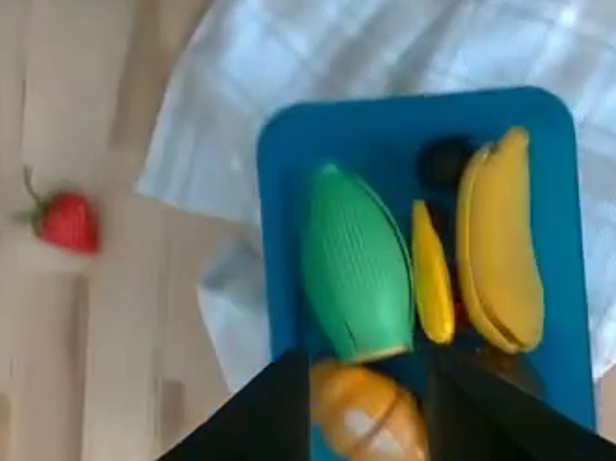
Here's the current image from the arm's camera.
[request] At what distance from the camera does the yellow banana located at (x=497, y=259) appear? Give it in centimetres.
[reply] 27
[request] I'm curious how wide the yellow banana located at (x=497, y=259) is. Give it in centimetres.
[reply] 3
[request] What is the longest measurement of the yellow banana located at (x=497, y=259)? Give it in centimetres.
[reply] 9
